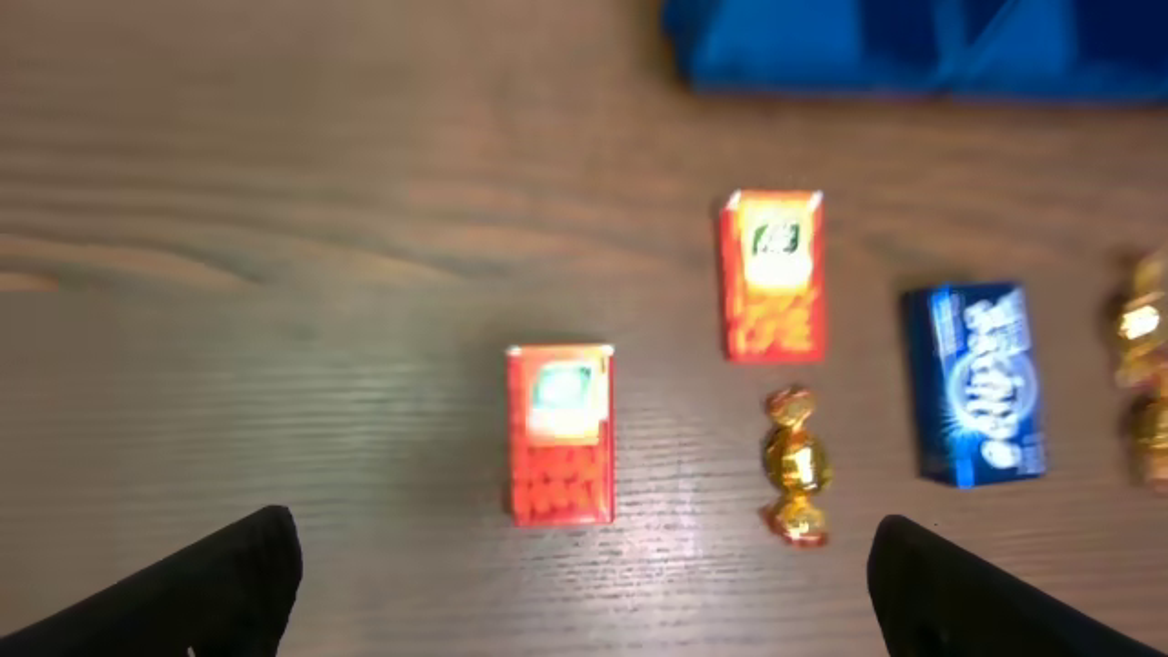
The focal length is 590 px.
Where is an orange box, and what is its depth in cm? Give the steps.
Position in the image: (772, 219)
Opposite edges: (770, 191), (775, 363)
Apparent span = sqrt((775 - 770)**2 + (363 - 191)**2) = 172 px
Real span ~ 6.6 cm
Distance = focal length * real span / apparent span = 590 * 6.6 / 172 = 22.6 cm
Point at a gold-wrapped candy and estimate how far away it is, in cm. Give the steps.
Position in the image: (796, 457)
Opposite edges: (798, 389), (798, 546)
Apparent span = 546 - 389 = 157 px
Real span ~ 5.9 cm
Distance = focal length * real span / apparent span = 590 * 5.9 / 157 = 22.2 cm
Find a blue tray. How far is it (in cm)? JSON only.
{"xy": [833, 42], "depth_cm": 23.0}
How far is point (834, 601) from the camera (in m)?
0.228
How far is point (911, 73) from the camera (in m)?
0.215
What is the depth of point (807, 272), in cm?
22.8
